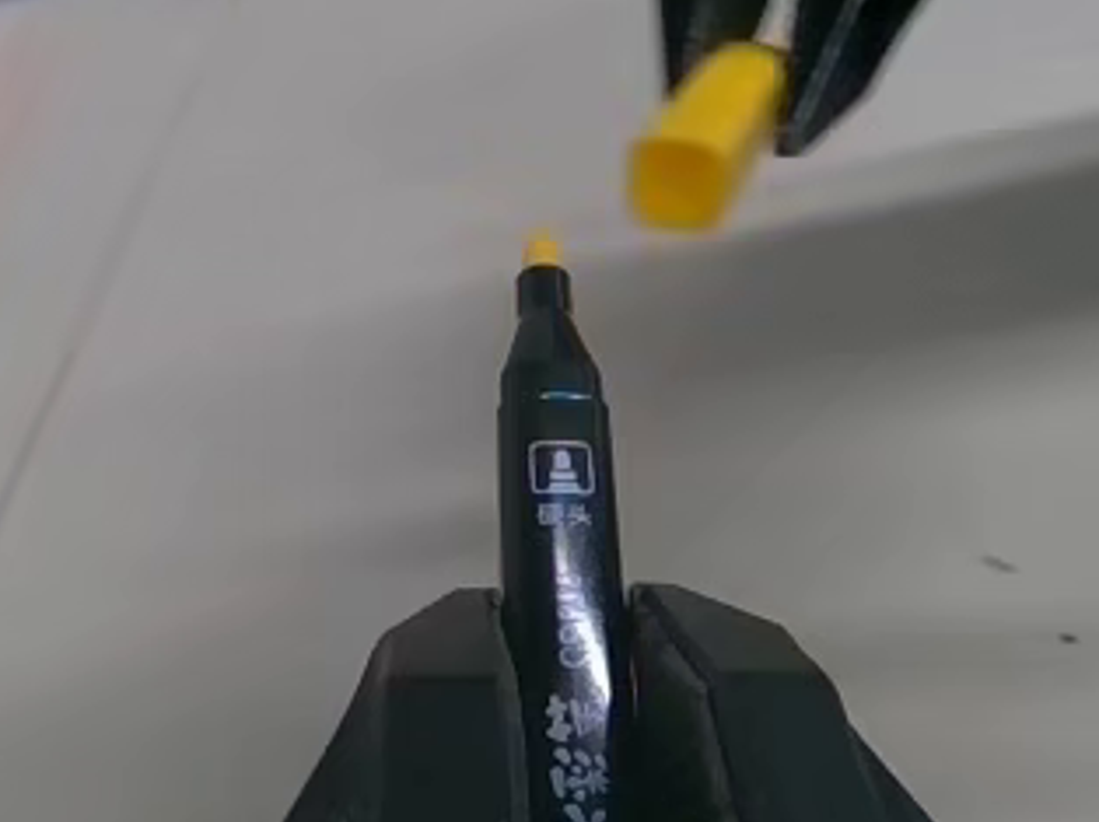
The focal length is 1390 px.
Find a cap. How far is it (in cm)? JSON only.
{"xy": [708, 141], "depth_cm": 13.7}
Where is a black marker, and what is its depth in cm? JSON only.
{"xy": [561, 592], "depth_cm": 9.3}
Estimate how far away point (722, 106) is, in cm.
14.1
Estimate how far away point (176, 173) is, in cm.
44.3
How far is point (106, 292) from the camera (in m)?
0.395
